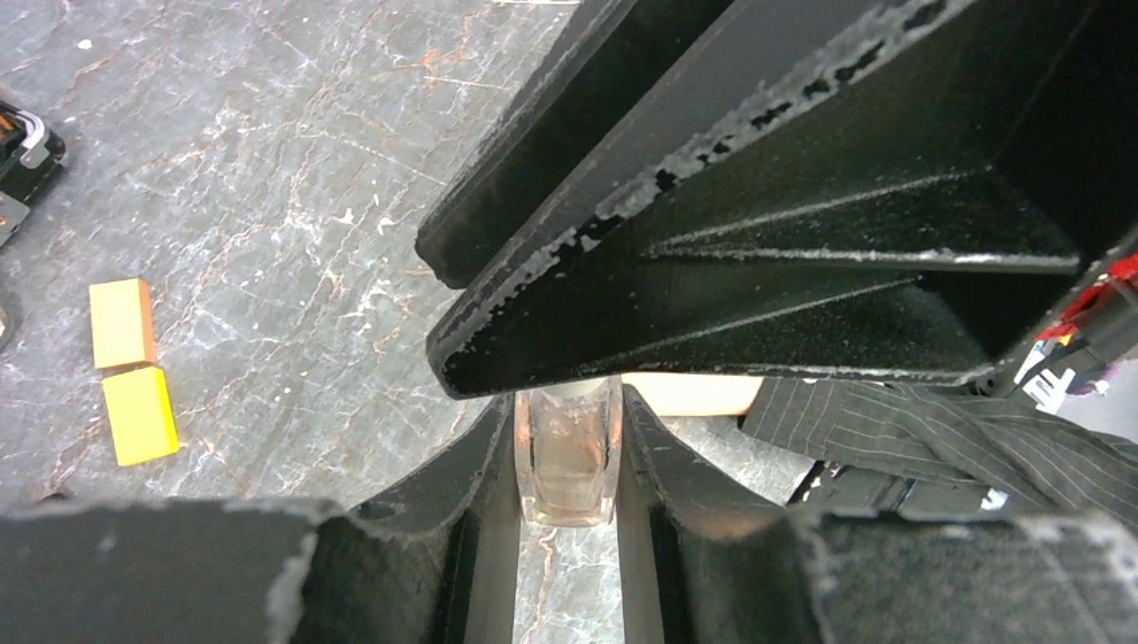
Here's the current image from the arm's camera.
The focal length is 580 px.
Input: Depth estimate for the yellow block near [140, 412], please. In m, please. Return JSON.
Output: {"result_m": 0.322}
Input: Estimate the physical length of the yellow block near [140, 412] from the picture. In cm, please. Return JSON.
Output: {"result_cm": 5.0}
